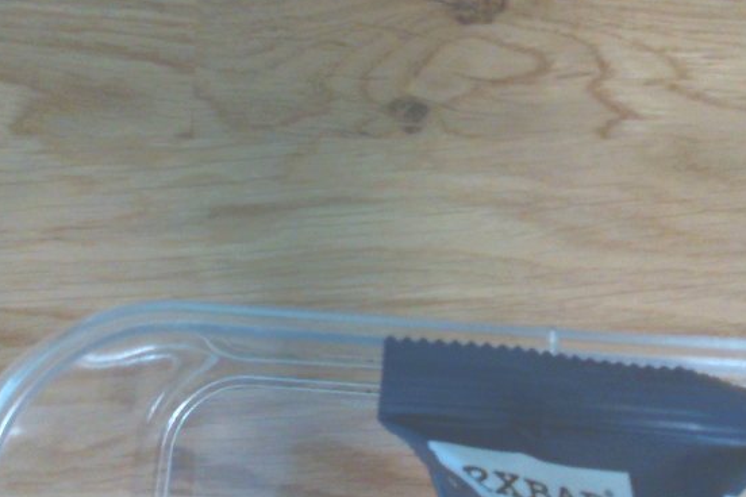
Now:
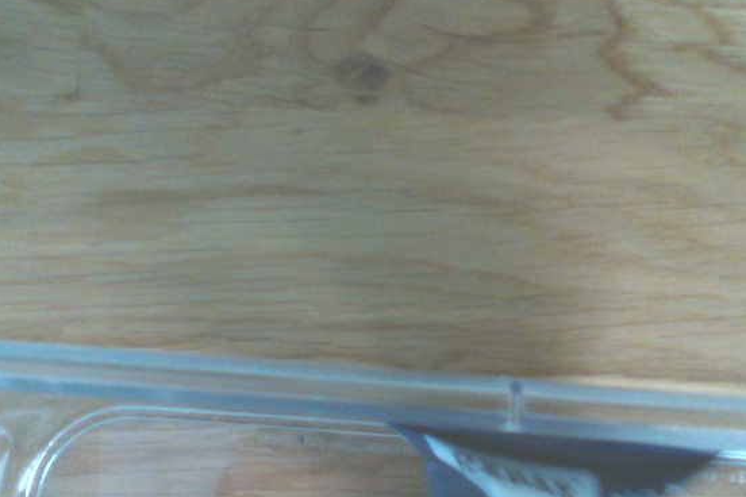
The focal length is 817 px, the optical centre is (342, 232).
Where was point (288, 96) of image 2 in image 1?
[352, 129]
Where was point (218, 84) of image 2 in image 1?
[298, 121]
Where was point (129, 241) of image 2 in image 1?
[233, 242]
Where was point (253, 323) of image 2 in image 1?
[330, 302]
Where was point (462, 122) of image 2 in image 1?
[486, 144]
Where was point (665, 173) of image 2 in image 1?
[642, 178]
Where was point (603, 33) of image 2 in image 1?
[590, 74]
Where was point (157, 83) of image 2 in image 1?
[251, 122]
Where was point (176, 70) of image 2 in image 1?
[266, 112]
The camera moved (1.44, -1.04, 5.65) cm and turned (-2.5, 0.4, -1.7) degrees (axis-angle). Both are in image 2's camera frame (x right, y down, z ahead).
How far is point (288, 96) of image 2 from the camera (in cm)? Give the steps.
Match in image 1: (352, 129)
Lens distortion: small
With the camera's turn undone = (352, 129) rotated by (2.5, -0.4, 1.7) degrees = (350, 93)
Disparity in x = 350 − 288 = 62 px
Pixels from centre = 350 − 342 = 8 px
Depth = (focal length × move right − pixels from centre × move ahead) ÷ disparity = (817 × 1.44 − 8 × 5.65) ÷ 62 = (1176.48 − 45.2) ÷ 62 = 1131.28 ÷ 62 = 18.2 cm
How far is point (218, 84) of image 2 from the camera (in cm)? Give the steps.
Match in image 1: (298, 121)
Lens distortion: small
With the camera's turn undone = (298, 121) rotated by (2.5, -0.4, 1.7) degrees = (296, 83)
Disparity in x = 296 − 218 = 78 px
Pixels from centre = 296 − 342 = -46 px
Depth = (focal length × move right − pixels from centre × move ahead) ÷ disparity = (817 × 1.44 − (-46) × 5.65) ÷ 78 = (1176.48 − (-259.9)) ÷ 78 = 1436.38 ÷ 78 = 18.4 cm
